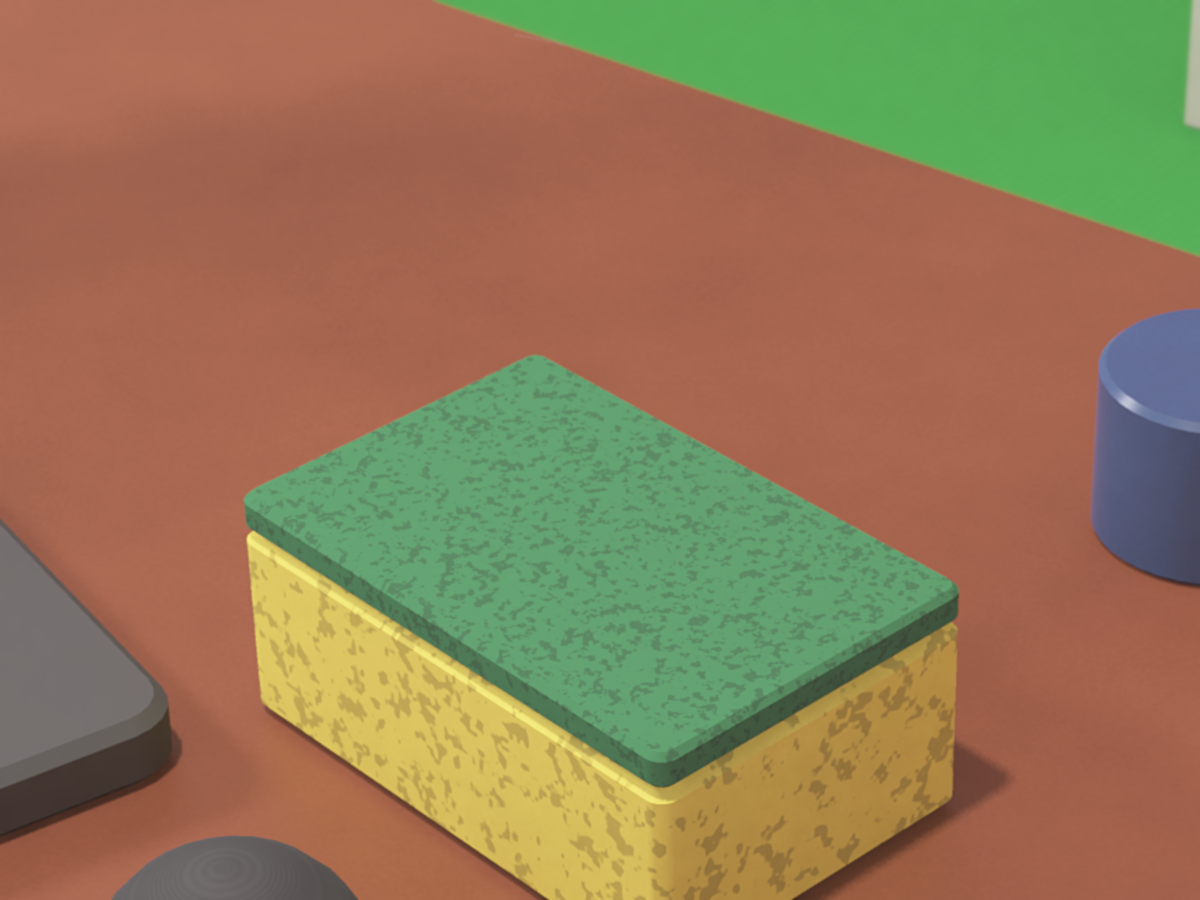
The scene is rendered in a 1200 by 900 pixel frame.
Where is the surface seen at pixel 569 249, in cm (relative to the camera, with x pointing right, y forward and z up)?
(-0.6, 69.9, 3.7)

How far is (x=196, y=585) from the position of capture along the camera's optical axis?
60.8 centimetres

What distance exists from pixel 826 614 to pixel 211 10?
308 millimetres

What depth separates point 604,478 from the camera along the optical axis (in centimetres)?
55.9

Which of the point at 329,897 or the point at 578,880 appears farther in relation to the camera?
the point at 578,880

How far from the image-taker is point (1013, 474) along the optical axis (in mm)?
630

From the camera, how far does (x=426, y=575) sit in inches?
21.20

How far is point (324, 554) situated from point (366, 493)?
1.6cm

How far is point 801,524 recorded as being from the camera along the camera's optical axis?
54.8 cm

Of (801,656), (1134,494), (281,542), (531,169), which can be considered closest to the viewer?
(801,656)

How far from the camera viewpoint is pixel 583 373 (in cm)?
66.1

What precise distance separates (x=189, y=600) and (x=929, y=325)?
0.492ft

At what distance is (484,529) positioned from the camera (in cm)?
54.8

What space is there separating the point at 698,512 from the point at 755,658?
38mm

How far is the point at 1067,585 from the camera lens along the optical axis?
60.2cm

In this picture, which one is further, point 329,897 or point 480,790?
point 480,790

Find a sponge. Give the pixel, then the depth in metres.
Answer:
(603, 646), 0.523 metres

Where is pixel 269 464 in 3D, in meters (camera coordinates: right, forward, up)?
(-0.056, 0.638, -0.002)
